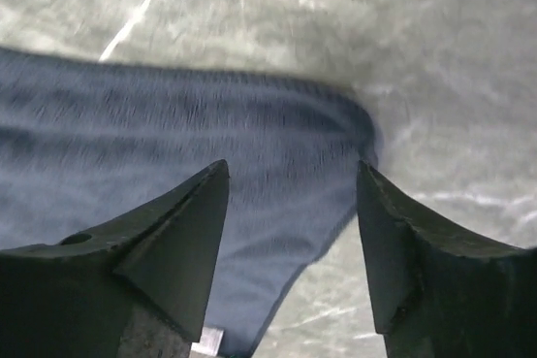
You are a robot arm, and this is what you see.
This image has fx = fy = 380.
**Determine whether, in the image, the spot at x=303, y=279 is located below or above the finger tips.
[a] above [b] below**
[b] below

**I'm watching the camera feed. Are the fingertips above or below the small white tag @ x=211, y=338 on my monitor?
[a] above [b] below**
[a] above

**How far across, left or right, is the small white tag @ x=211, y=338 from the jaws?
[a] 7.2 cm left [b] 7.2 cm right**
[a] 7.2 cm left

